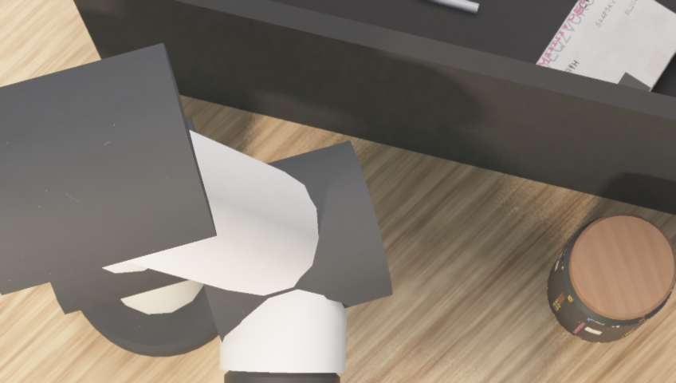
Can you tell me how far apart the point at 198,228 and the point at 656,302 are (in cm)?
39.5

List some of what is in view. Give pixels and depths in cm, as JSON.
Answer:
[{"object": "jar", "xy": [611, 278], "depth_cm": 106.4}]

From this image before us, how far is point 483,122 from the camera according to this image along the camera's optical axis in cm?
107.7

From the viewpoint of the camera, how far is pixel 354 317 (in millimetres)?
1173

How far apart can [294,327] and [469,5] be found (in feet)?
1.168

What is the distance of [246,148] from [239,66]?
0.114 m

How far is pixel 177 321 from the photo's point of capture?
1137 millimetres

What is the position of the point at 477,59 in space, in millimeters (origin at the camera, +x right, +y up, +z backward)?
(77, 73, -980)

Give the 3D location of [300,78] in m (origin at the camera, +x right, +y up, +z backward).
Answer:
(-0.023, 0.069, -1.084)

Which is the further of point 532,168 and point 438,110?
point 532,168

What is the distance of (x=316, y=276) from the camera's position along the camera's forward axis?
93.0 cm

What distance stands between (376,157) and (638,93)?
0.261 meters

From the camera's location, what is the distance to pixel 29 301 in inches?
46.26

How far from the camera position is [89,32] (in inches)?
43.34

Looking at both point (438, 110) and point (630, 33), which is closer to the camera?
point (438, 110)

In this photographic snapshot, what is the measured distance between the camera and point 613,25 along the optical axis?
1180mm

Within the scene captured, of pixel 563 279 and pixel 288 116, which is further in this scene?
pixel 288 116

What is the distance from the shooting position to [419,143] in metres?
1.168
